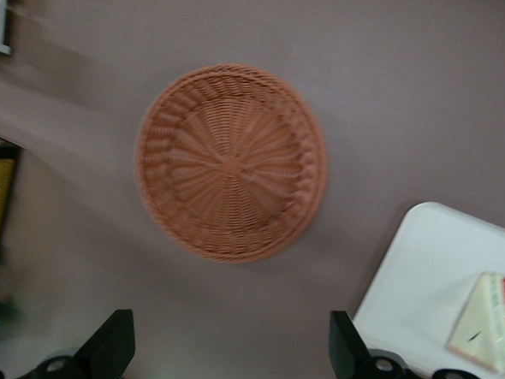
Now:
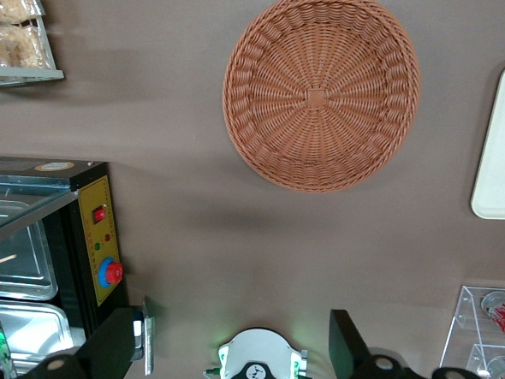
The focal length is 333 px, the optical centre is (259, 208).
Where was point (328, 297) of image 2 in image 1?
[193, 367]
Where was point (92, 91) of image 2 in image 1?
[32, 77]
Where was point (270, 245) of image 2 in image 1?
[149, 290]
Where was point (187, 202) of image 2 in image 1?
[84, 216]
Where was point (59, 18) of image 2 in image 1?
[27, 1]
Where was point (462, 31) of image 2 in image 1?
[383, 157]
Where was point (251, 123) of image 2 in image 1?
[164, 165]
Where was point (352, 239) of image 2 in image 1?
[229, 315]
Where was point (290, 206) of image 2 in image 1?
[179, 259]
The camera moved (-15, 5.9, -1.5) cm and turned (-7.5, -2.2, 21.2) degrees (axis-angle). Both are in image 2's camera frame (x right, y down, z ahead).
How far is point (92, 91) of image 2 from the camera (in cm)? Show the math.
Same point in image 1: (32, 77)
Lens distortion: small
With the camera's turn undone = (32, 77) rotated by (7.5, 2.2, -21.2) degrees = (1, 122)
Disparity in x = 1 − 92 = -91 px
Pixels from centre = 1 − 259 = -258 px
Depth = (focal length × move right − pixels from centre × move ahead) ÷ disparity = (333 × (-15) − (-258) × (-1.5)) ÷ (-91) = (-4995 − 387) ÷ (-91) = -5382 ÷ (-91) = 59.1 cm
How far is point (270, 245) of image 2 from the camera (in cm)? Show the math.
Same point in image 1: (149, 290)
Lens distortion: small
With the camera's turn undone = (149, 290) rotated by (7.5, 2.2, -21.2) degrees = (193, 276)
Disparity in x = 193 − 270 = -77 px
Pixels from centre = 193 − 259 = -66 px
Depth = (focal length × move right − pixels from centre × move ahead) ÷ disparity = (333 × (-15) − (-66) × (-1.5)) ÷ (-77) = (-4995 − 99) ÷ (-77) = -5094 ÷ (-77) = 66.2 cm
